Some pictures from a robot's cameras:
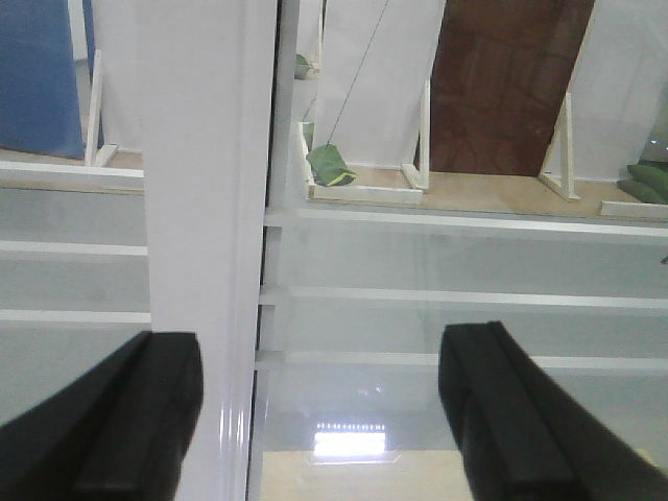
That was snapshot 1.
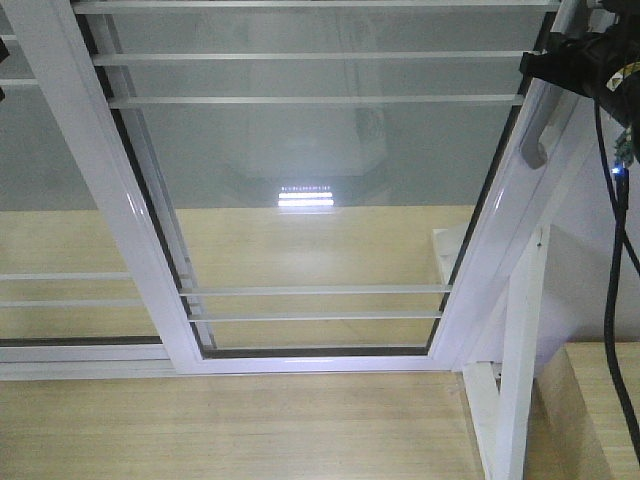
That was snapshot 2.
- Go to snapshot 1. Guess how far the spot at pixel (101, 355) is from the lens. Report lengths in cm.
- 42.3 centimetres
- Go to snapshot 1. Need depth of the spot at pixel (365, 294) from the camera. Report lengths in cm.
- 40.9 centimetres
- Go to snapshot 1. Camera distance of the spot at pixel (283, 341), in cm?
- 42.4 centimetres
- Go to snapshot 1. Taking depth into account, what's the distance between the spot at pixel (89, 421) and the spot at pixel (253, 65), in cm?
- 26.5 centimetres
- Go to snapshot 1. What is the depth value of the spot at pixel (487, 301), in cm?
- 41.9 centimetres
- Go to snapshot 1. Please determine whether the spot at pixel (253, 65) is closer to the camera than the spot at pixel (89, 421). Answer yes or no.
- No
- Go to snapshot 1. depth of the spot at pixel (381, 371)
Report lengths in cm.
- 45.0 centimetres
